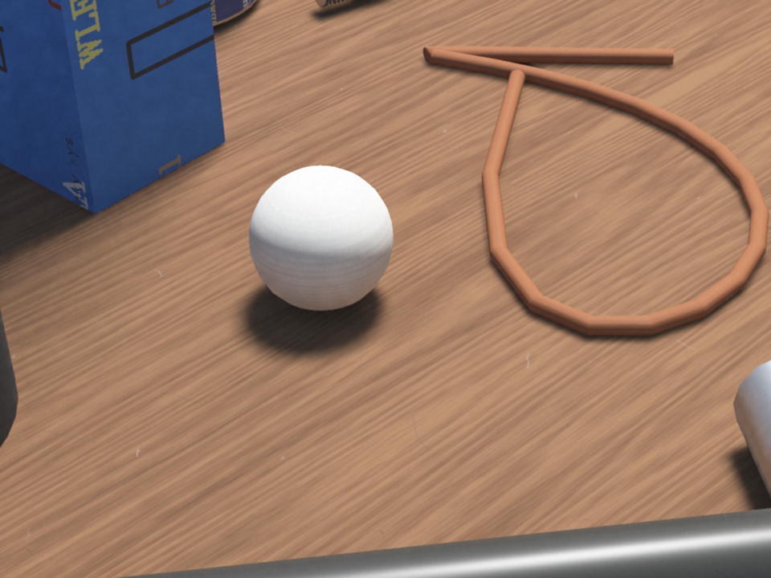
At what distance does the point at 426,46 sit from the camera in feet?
1.89

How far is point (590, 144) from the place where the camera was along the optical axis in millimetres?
531

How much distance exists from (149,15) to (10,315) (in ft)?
0.33

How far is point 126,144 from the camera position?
50.5cm

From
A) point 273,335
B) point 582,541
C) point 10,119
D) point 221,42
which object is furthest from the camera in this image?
point 221,42

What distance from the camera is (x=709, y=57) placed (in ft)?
1.89

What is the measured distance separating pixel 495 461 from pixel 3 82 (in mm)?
204

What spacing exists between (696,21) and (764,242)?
0.488 feet

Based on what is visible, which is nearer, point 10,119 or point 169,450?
point 169,450

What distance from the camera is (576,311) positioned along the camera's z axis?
450mm

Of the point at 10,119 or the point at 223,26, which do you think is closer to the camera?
the point at 10,119

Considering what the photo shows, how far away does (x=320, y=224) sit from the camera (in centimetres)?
43.7

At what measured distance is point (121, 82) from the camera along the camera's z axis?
494 mm

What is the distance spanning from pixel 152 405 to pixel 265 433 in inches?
1.29

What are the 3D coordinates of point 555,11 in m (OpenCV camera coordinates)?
(0.062, -0.102, 0.607)

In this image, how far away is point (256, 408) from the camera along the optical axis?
1.409 feet

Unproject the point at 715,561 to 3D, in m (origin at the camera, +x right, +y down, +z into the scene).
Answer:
(0.069, 0.057, 0.347)

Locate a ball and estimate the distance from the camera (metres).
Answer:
(320, 238), 0.436 metres
